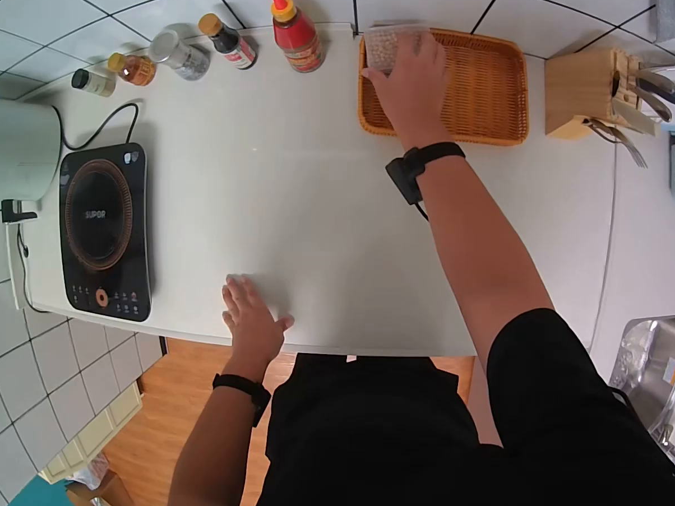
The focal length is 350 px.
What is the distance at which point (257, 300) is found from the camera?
2.006 ft

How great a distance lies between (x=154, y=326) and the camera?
0.66 metres

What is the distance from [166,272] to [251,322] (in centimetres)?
24.5

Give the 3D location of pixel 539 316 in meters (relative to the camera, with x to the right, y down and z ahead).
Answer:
(0.181, 0.059, 0.270)

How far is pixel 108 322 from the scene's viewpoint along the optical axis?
667mm

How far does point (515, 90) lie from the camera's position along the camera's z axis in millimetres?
528

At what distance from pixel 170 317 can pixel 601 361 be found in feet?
3.23

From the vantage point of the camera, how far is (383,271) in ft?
1.92

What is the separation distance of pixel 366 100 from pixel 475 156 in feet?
0.71

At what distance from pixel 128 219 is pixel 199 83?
0.30 metres

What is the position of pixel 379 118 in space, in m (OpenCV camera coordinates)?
(0.068, -0.228, 0.552)

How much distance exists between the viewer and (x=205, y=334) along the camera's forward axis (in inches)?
25.22

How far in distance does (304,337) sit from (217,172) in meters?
0.36

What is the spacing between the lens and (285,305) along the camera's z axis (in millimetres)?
647

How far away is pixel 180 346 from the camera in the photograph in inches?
68.59

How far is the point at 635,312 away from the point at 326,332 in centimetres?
72.2

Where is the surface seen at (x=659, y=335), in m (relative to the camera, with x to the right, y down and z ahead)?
(1.115, 0.301, 0.787)

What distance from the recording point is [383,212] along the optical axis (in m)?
0.57
